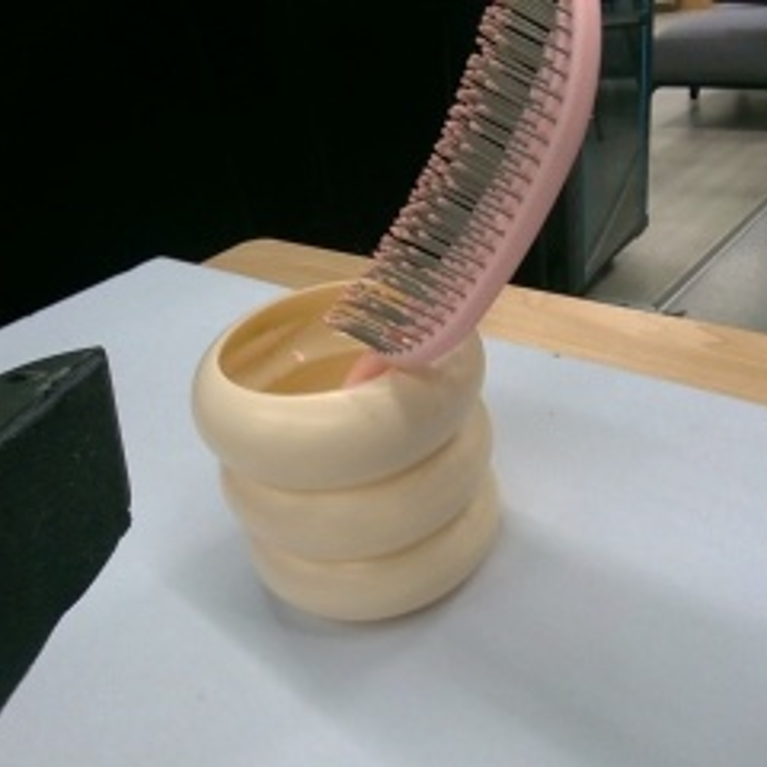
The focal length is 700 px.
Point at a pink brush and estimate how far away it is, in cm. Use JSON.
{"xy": [449, 254], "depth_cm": 18.5}
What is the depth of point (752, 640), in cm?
22.9
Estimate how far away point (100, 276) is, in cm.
126.9
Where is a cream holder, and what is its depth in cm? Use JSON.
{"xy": [359, 493], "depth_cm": 22.1}
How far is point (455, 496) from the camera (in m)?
0.24
